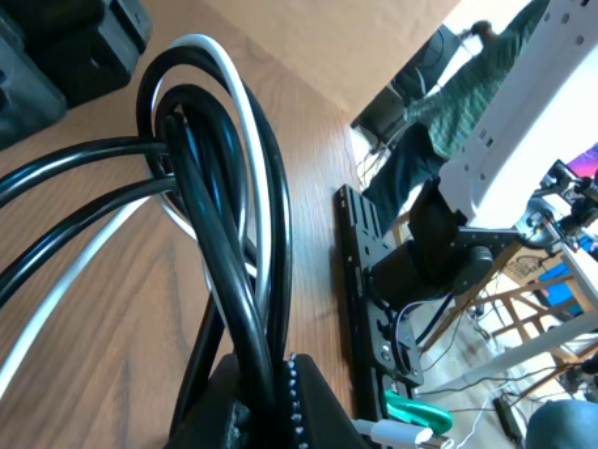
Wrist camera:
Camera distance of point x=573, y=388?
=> The depth is 290.3 cm.
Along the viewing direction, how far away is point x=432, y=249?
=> Roughly 38.9 cm.
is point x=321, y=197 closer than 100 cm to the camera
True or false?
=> True.
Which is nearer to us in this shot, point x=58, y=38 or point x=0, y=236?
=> Point x=58, y=38, by the look of it.
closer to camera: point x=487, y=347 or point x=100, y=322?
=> The nearer one is point x=100, y=322.
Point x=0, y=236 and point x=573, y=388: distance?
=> roughly 348.6 cm
